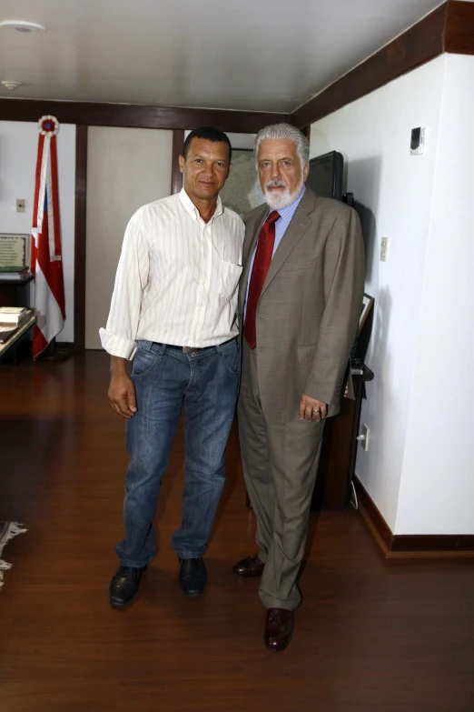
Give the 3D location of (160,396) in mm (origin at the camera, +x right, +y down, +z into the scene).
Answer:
(-256, 133, 2270)

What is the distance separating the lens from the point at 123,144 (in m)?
6.11

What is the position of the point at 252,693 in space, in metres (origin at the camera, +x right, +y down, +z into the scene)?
(0.05, 1.00, 2.02)

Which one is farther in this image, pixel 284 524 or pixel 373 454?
pixel 373 454

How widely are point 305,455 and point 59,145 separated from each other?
4737 mm

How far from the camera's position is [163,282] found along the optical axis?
7.30 feet

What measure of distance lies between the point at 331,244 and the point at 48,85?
150 inches

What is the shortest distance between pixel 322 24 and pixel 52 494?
2.45m

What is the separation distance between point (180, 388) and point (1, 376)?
343 cm

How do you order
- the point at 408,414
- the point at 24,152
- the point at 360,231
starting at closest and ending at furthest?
the point at 360,231, the point at 408,414, the point at 24,152

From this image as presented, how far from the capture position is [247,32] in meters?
3.05

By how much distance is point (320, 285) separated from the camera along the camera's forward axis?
2166 millimetres

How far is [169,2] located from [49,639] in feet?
7.74

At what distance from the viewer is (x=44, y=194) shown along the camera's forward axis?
19.0ft

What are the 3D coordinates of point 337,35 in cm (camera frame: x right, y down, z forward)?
(45, -142, 302)

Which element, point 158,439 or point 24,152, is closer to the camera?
point 158,439

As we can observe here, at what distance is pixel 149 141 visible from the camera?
612cm

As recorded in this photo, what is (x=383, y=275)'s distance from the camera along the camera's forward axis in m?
3.14

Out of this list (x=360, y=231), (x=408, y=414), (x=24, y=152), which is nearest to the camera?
(x=360, y=231)

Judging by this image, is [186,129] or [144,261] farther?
[186,129]

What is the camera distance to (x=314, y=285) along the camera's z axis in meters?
2.16

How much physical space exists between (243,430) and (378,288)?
1.15 m

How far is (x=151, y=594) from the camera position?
2498 millimetres
